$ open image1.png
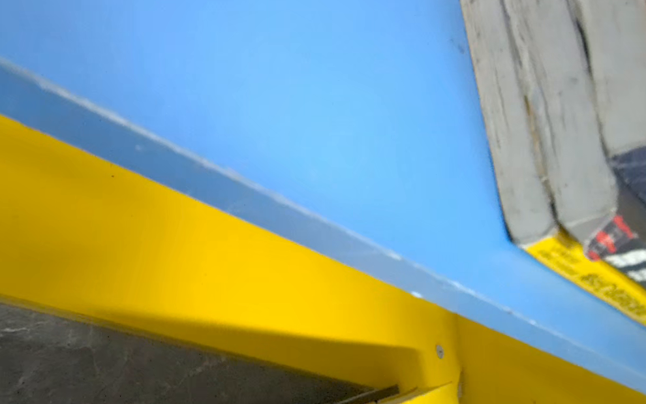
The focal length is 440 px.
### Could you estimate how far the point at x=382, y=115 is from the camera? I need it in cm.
12.7

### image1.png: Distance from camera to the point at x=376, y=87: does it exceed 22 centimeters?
nope

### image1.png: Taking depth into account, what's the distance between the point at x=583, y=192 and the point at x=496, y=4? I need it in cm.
8.2

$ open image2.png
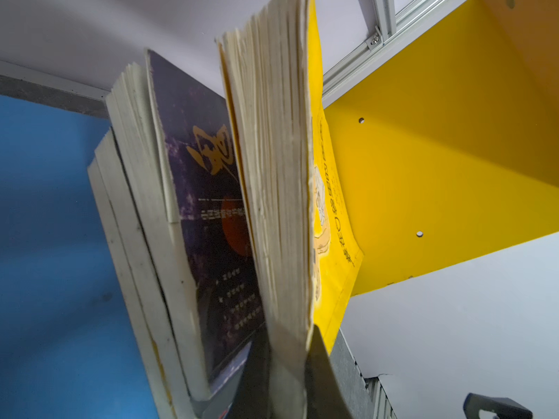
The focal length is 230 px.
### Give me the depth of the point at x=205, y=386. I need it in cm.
9.8

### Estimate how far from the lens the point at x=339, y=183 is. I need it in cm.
25.9

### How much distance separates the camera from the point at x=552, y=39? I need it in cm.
14.9

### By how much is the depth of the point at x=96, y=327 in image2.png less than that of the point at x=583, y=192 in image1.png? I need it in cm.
3.7

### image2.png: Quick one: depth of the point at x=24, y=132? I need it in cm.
11.9

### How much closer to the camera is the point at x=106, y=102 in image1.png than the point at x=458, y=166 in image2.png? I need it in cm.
15.2

